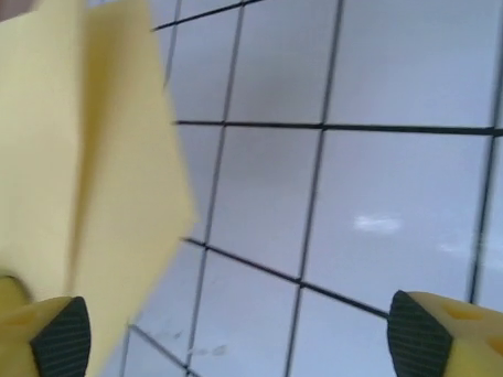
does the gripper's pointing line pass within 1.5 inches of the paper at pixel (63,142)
no
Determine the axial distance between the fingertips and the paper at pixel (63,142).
Estimated 0.085 metres.
